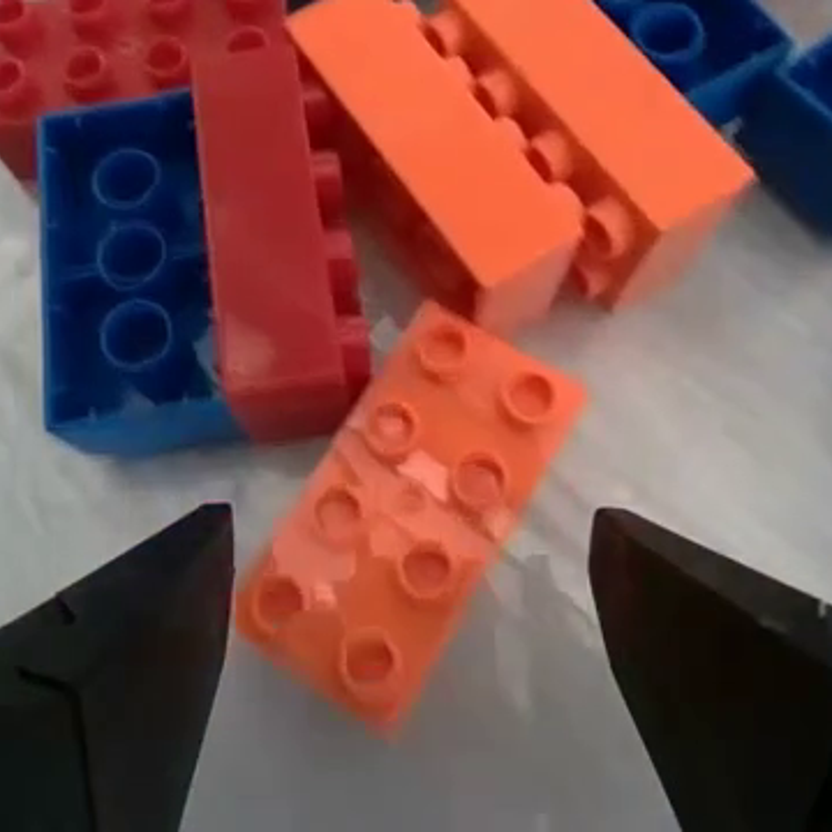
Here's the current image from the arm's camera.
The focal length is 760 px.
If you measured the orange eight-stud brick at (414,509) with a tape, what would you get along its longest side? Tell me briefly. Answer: I make the orange eight-stud brick at (414,509) about 6.3 centimetres.
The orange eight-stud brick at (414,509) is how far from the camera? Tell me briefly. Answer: Roughly 11.9 centimetres from the viewpoint.
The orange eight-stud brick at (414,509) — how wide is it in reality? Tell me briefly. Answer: That'd be about 3.2 centimetres.
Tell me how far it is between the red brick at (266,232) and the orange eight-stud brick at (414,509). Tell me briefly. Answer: Straight line: 5.1 centimetres.
